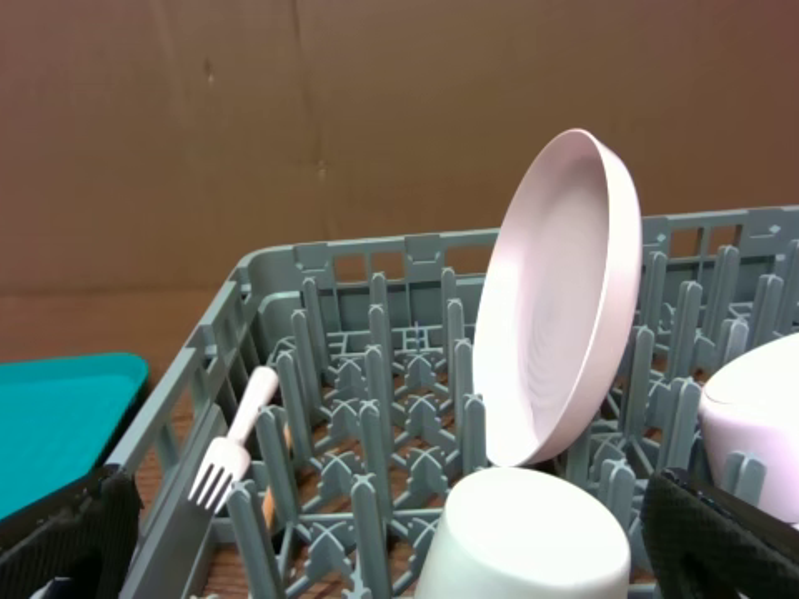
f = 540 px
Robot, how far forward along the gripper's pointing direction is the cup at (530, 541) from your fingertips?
4.2 centimetres
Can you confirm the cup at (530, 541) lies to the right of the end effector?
yes
